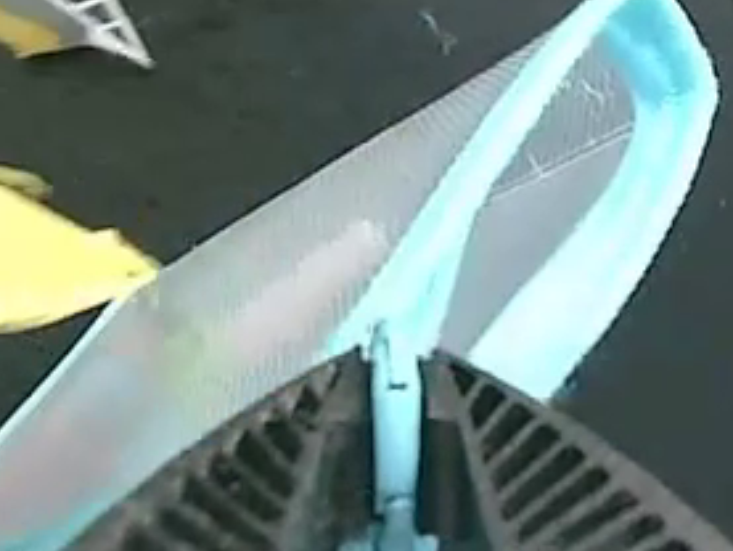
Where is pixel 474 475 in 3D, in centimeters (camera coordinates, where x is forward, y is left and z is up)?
(11.1, -1.0, -1.8)

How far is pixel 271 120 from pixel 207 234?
0.172 feet

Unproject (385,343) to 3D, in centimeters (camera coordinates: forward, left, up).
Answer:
(13.5, -0.2, -0.8)

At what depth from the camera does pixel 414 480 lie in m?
0.126

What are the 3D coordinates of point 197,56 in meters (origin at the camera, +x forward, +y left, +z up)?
(0.415, 0.058, 0.075)

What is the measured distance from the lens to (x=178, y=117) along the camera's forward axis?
40.2 cm

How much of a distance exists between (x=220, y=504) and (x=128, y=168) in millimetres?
294

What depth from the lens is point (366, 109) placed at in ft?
1.442

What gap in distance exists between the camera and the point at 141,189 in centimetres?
38.5

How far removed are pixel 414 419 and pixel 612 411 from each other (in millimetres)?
323

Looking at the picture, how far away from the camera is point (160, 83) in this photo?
0.403 meters

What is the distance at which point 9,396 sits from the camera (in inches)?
13.52

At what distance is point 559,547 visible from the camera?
100mm

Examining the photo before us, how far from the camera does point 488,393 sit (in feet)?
0.411

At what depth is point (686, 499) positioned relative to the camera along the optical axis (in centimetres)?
43.6
